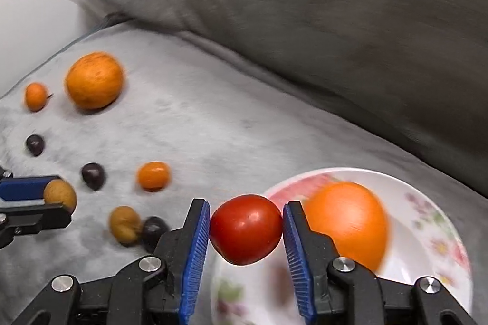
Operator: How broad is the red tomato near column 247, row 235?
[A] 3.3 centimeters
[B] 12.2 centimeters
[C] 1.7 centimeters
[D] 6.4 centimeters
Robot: A
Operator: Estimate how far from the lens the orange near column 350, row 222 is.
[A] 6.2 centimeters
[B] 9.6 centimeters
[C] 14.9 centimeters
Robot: C
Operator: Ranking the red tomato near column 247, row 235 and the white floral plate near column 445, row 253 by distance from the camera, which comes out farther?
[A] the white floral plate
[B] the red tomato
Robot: A
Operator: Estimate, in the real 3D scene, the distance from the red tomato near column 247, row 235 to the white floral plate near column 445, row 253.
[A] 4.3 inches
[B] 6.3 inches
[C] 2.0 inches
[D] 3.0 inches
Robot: B
